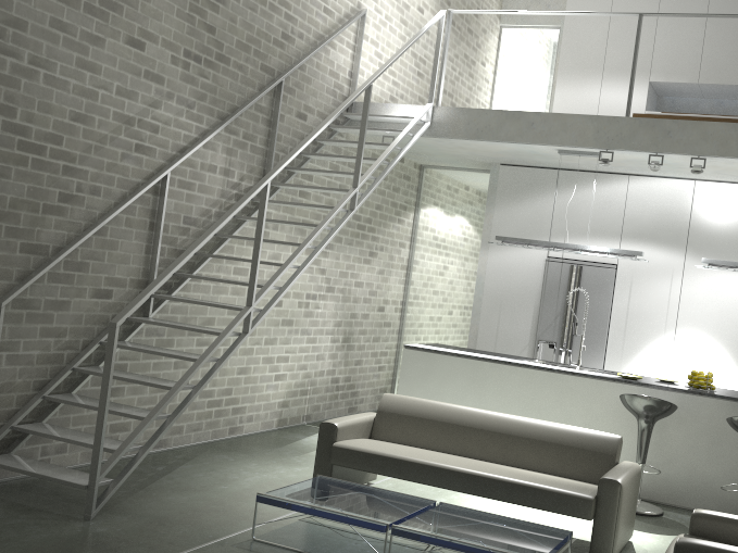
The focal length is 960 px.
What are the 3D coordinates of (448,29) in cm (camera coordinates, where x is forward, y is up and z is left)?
(938, 241, -77)

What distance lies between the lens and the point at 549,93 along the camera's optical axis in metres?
13.5

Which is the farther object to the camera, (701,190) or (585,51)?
(585,51)

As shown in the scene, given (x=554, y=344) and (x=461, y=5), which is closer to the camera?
(x=554, y=344)

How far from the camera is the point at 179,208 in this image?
24.3 ft

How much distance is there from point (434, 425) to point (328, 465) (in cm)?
86

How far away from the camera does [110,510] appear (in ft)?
18.8

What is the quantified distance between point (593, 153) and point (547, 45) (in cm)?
508

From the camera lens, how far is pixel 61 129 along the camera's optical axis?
6.19m

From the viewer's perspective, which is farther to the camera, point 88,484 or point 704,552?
point 88,484

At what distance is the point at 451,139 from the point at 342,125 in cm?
109

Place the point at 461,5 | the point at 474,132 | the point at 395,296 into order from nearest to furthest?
the point at 474,132
the point at 395,296
the point at 461,5

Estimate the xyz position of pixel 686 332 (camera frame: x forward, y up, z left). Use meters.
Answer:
(9.75, -0.58, -3.24)

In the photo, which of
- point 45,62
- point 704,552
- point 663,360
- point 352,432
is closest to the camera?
point 704,552

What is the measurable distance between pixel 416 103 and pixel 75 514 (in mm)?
7113

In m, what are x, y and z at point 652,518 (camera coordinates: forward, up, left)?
(7.36, -1.87, -2.19)

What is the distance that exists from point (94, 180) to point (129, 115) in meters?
0.57

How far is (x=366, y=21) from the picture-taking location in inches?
391

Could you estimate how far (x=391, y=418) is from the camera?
23.4 ft

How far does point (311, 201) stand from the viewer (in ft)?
30.6

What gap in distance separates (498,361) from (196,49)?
3706 mm

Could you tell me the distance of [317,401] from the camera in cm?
997

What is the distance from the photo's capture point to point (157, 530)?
5.44 m
